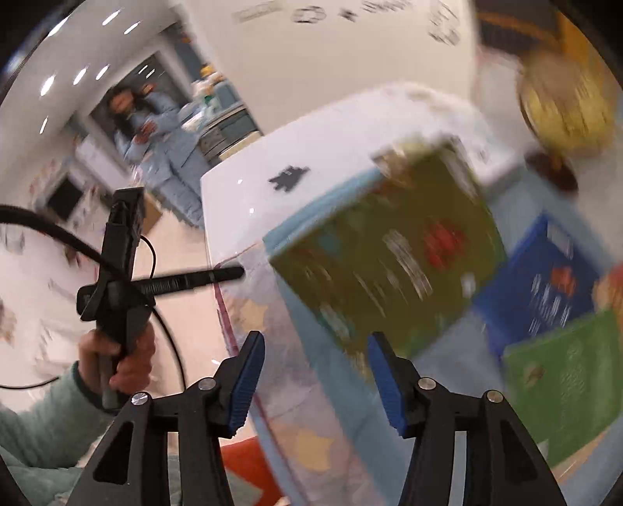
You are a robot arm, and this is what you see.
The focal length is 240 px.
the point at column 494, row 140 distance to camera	35.4 centimeters.
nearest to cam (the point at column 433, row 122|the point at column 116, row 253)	The point at column 116, row 253.
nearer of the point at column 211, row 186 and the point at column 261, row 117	The point at column 211, row 186.
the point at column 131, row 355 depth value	18.1 centimeters.
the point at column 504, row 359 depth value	18.8 centimeters.
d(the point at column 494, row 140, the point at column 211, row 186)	71.5 centimeters.
